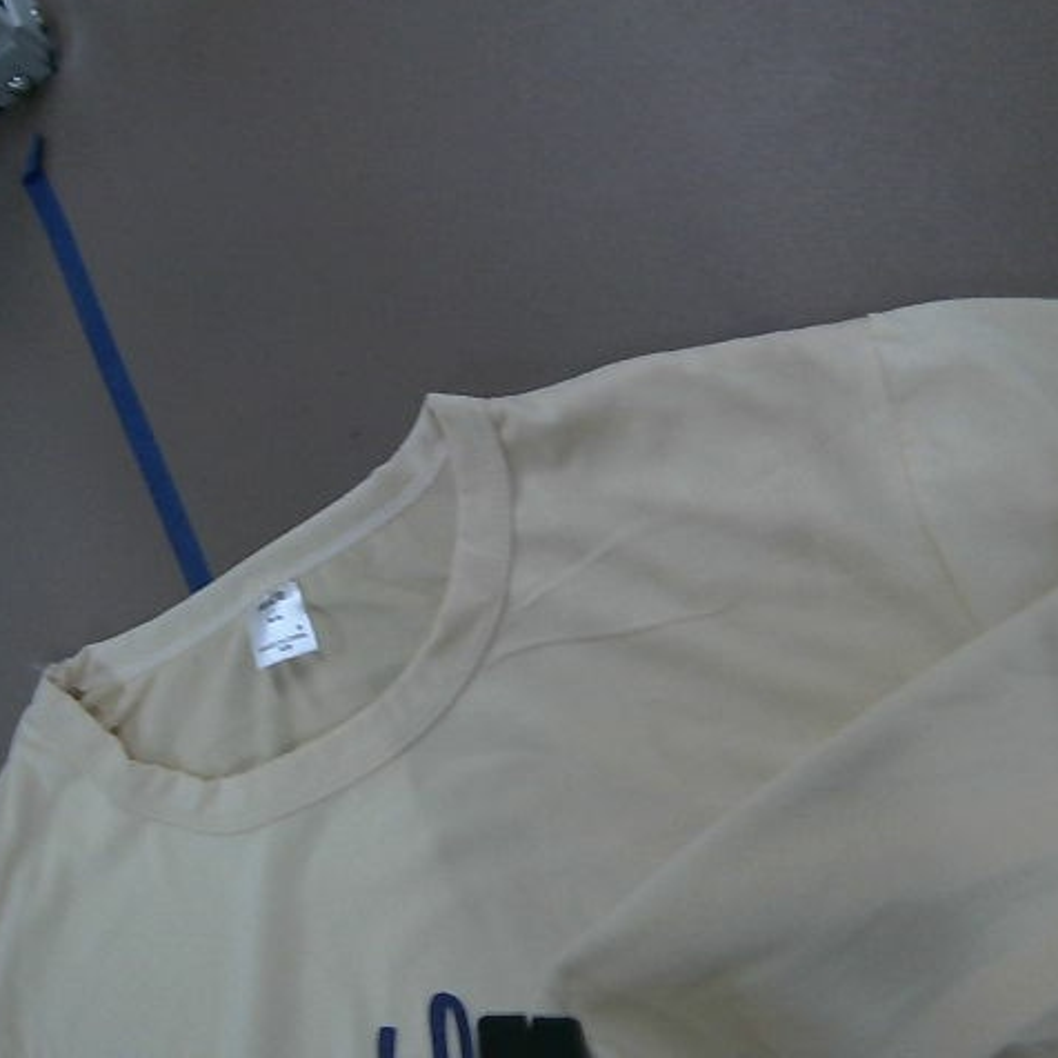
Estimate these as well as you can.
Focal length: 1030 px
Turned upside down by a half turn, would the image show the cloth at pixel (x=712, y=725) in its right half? no
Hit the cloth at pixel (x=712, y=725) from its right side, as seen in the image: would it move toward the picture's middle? yes
